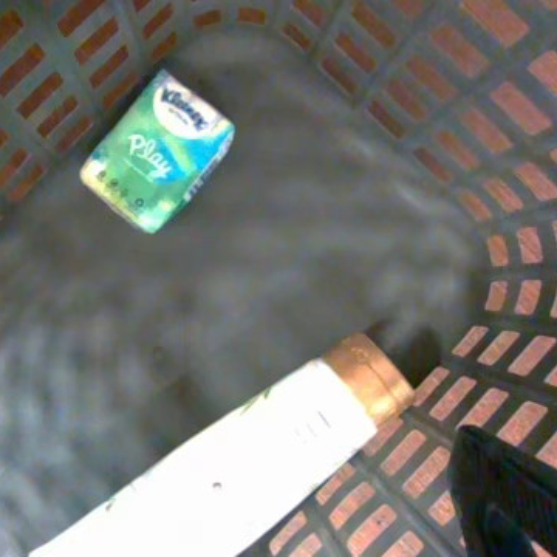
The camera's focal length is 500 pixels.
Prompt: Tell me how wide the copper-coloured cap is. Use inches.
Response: About 1.1 inches

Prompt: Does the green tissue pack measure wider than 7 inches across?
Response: No

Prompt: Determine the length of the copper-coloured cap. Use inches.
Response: About 1.8 inches

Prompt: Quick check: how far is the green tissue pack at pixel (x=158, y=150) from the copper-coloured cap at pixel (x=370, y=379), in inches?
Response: About 6.3 inches

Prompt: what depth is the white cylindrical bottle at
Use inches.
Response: About 10.0 inches

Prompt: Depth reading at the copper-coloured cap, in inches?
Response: About 9.8 inches

